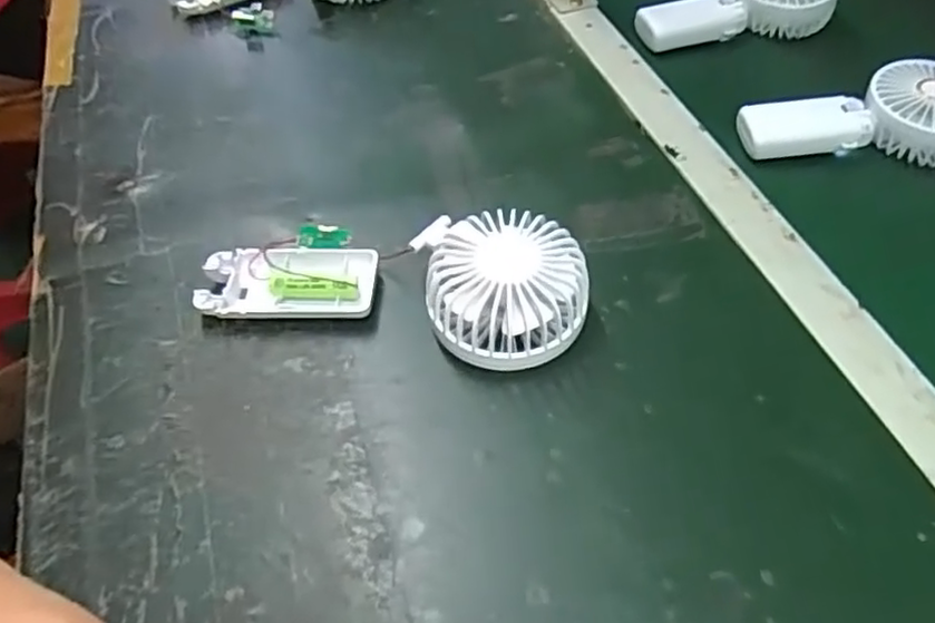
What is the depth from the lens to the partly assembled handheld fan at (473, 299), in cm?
40.9
